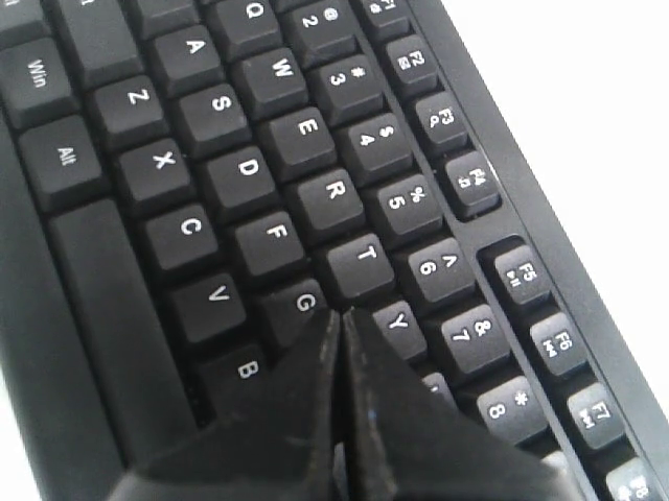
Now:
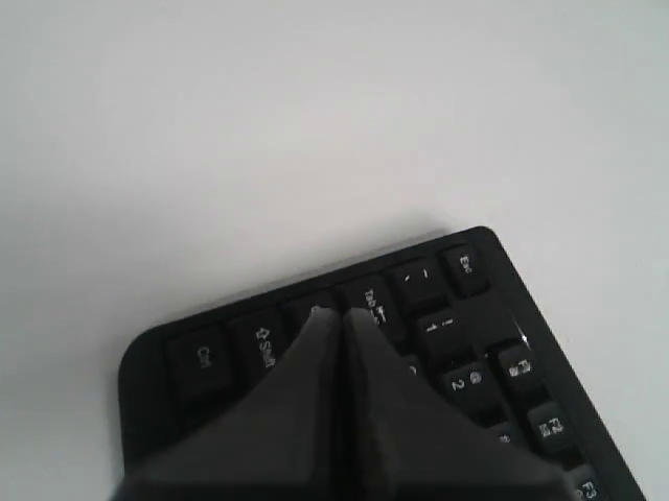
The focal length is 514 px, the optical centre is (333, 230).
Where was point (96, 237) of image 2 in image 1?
out of view
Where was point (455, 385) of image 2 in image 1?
[307, 25]
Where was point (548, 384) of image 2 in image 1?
[414, 24]
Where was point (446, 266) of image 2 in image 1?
out of view
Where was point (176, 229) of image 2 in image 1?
out of view
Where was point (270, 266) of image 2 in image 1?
out of view
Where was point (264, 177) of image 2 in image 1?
out of view
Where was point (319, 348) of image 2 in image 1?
on the gripper
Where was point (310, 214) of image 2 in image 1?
out of view
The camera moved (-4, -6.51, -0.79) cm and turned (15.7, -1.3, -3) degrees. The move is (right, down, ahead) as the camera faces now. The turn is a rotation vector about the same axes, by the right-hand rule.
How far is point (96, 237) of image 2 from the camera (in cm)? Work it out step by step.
Same point in image 1: out of view, so can't triangulate
Depth by eye ≈ 19.1 cm
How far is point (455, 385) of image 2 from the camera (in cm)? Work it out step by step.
Same point in image 1: (307, 25)
Lens distortion: small
Corrected for the turn = (307, 25) rotated by (-15.7, 1.3, 3) degrees = (327, 175)
Disparity in y = 175 - 385 = -210 px
Pixels from centre = 175 - 230 = -55 px
Depth = (focal length × move down - pixels from centre × move ahead) / disparity = (514 × (-6.51) - (-55) × (-0.79)) / (-210) = (-3346.14 - 43.45) / (-210) = -3389.59 / (-210) = 16.1 cm
